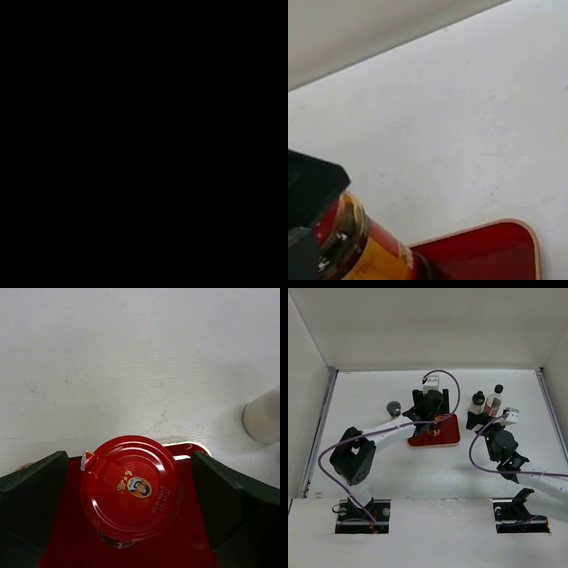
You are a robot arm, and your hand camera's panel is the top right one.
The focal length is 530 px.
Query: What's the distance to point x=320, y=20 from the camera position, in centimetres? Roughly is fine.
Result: 69 centimetres
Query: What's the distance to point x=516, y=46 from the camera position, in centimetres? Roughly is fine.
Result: 53 centimetres
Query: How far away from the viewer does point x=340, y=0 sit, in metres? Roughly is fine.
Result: 0.66 metres
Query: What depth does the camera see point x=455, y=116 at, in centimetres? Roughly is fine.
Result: 51 centimetres
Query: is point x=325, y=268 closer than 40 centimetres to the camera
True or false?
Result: true
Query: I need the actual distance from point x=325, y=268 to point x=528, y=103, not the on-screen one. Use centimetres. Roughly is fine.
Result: 24 centimetres
